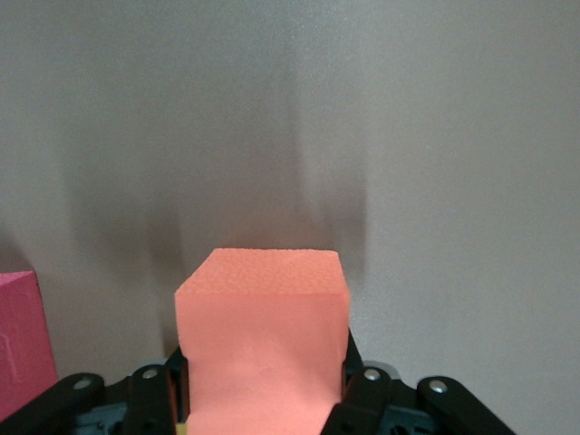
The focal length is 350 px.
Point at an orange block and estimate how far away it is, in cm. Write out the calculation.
Location: (263, 314)
Edge pixels: (179, 342), (347, 342)
Size in the image = 347 − 179 = 168 px
Physical size ≈ 5.7 cm
Depth = focal length × physical size ÷ size in the image = 350 × 5.7 ÷ 168 = 11.9 cm
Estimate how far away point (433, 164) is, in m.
0.17
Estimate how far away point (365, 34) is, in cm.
16.0
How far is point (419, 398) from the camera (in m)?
0.11
